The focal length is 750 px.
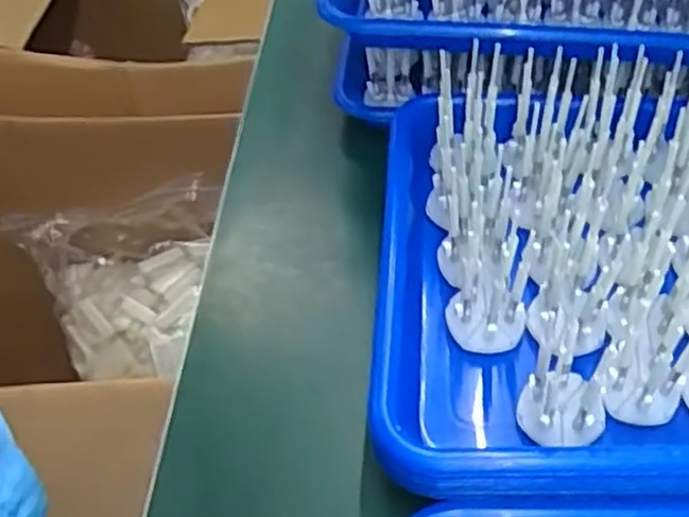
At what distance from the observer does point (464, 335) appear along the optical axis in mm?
359

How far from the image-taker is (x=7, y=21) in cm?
133.9

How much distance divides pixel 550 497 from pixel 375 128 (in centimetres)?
27.4

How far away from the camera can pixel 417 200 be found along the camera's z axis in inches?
16.78

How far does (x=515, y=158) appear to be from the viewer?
0.436 meters

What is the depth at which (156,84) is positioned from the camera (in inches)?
37.47

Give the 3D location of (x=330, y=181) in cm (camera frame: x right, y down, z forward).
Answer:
(-0.5, -5.3, 53.0)

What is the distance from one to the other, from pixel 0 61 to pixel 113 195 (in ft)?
0.677

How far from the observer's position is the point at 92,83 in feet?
3.168

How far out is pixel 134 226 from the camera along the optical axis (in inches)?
37.59

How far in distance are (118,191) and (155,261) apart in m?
0.110

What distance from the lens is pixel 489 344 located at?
0.354 meters

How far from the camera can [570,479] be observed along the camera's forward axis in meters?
0.299

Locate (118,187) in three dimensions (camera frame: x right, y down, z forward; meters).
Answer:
(-0.250, -0.080, 0.918)

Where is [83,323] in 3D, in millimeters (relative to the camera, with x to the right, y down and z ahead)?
(-311, 82, 988)
